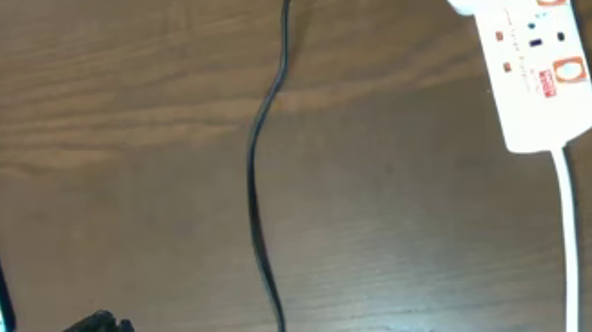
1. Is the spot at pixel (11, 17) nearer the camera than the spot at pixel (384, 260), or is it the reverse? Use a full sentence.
In this photo, of the spot at pixel (11, 17) and the spot at pixel (384, 260), the one closer to the camera is the spot at pixel (384, 260).
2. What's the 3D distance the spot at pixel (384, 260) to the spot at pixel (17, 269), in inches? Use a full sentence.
The distance from the spot at pixel (384, 260) to the spot at pixel (17, 269) is 12.7 in.
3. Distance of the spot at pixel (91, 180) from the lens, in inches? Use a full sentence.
Measured from the camera, the spot at pixel (91, 180) is 20.8 in away.
